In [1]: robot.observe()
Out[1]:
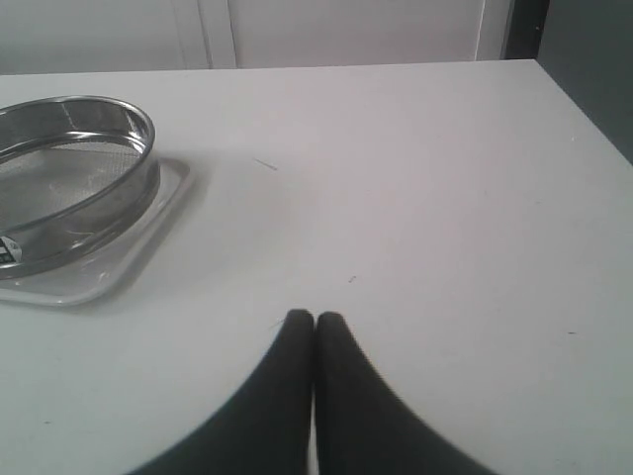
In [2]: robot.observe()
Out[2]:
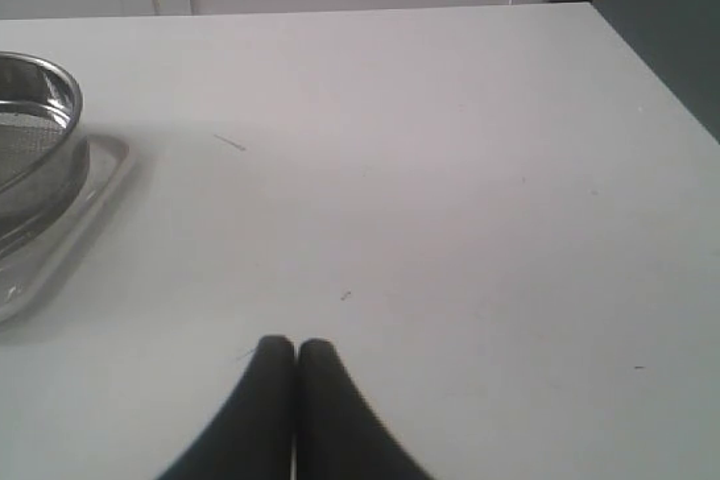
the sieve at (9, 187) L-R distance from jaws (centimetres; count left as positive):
15.2
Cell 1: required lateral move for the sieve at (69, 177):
left
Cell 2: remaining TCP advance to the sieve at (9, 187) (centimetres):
23.7
